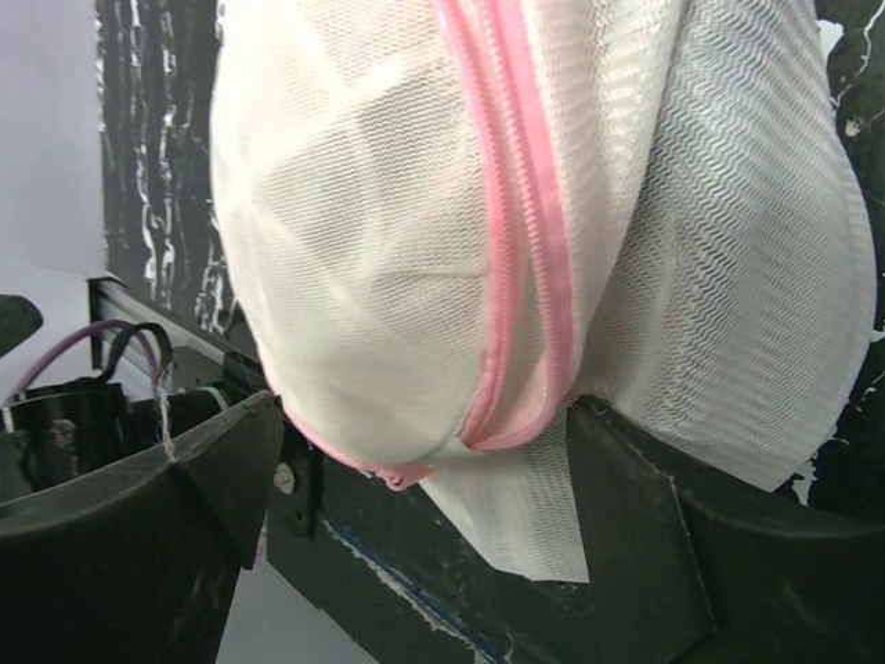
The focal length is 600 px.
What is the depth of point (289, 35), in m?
0.121
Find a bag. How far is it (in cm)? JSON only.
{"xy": [486, 273], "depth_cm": 11.1}
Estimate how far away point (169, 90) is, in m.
0.425
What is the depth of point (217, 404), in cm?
38.1
